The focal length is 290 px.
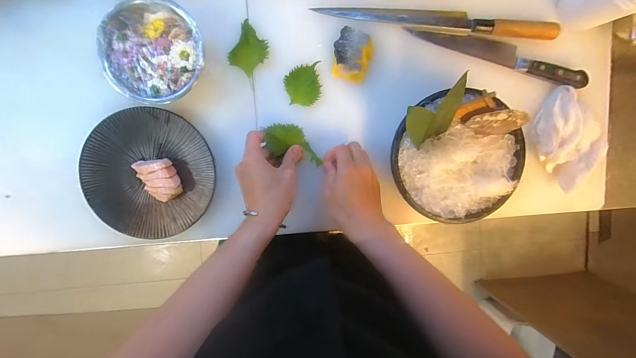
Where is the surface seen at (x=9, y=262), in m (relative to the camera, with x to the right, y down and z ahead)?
(-1.372, 0.368, 1.282)

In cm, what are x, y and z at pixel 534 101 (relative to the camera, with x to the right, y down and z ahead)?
(35.8, -12.8, 48.9)

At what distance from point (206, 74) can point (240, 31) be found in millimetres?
83

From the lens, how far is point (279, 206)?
40.1 cm

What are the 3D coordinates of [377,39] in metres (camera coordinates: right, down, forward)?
(0.092, -0.218, 0.454)

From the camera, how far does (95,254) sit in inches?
53.75

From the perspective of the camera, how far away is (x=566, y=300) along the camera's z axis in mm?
1262

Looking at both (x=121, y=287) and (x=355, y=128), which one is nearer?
(x=355, y=128)

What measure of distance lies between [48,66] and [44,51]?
0.022 m

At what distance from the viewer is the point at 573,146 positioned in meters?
0.483

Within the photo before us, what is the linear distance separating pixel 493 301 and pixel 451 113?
1403 mm

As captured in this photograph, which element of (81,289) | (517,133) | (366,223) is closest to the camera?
(366,223)

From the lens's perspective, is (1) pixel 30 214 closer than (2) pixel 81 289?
Yes

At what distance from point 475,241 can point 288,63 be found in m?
1.397

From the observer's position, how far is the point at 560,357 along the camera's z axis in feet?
4.293

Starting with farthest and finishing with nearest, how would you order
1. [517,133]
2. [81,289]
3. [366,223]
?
[81,289] → [517,133] → [366,223]

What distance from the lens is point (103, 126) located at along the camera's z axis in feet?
1.413

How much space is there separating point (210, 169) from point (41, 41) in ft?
1.031

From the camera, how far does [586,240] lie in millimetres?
1512

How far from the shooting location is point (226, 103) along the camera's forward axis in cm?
45.0

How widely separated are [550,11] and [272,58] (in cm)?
43.8

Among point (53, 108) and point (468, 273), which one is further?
point (468, 273)

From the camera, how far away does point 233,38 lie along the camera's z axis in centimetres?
43.7
